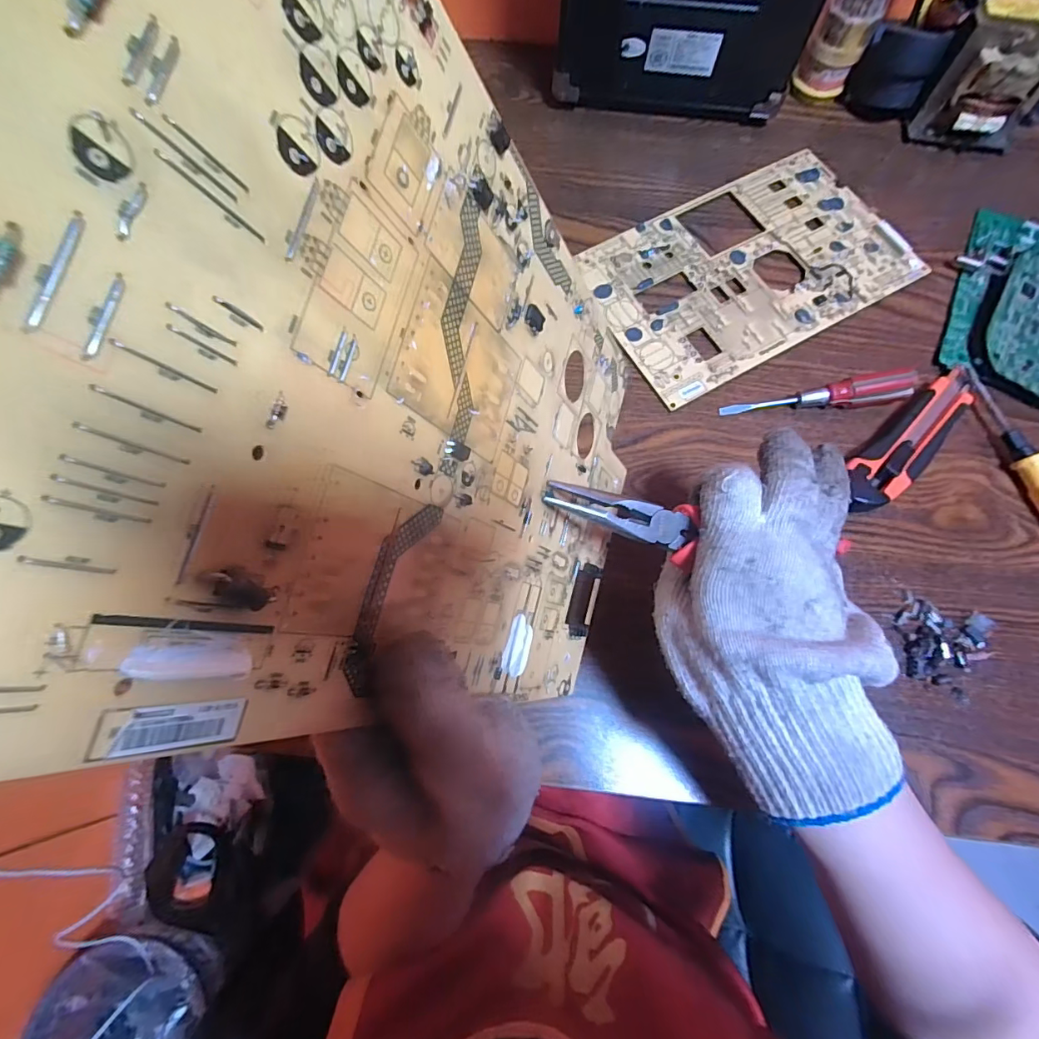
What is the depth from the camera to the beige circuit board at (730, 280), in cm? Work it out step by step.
Edges: (621, 349), (877, 214)
True size across the view ≈ 25.3 cm
Size in pixels = √((877 - 621)² + (349 - 214)²) = 289 px
Focal length ≈ 490 px
Distance from the camera = focal length × true size / size in pixels = 490 × 25.3 / 289 = 42.9 cm
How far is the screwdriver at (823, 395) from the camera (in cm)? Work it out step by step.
Edges: (718, 410), (923, 383)
True size across the view ≈ 16.2 cm
Size in pixels = √((923 - 718)² + (410 - 383)²) = 207 px
Distance from the camera = focal length × true size / size in pixels = 490 × 16.2 / 207 = 38.3 cm
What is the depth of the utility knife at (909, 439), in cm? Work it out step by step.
Edges: (850, 499), (971, 385)
True size across the view ≈ 12.8 cm
Size in pixels = √((971 - 850)² + (499 - 385)²) = 166 px
Distance from the camera = focal length × true size / size in pixels = 490 × 12.8 / 166 = 37.8 cm
